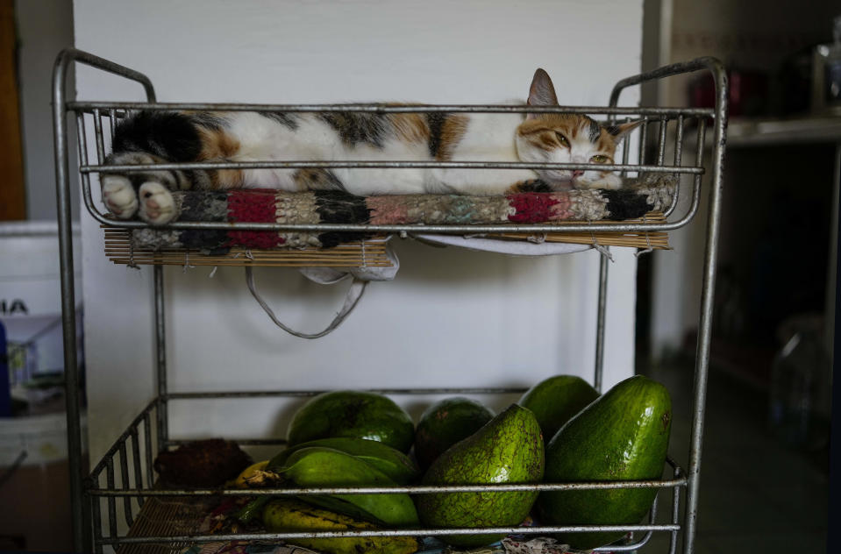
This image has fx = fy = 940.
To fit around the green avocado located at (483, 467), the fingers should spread 3.3 in.
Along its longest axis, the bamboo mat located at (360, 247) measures 17.9 in.
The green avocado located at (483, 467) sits 30.7 in from the camera.
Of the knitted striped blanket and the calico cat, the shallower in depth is the knitted striped blanket.
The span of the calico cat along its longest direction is 19.1 in.
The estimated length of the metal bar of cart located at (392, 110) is 19.4 in.
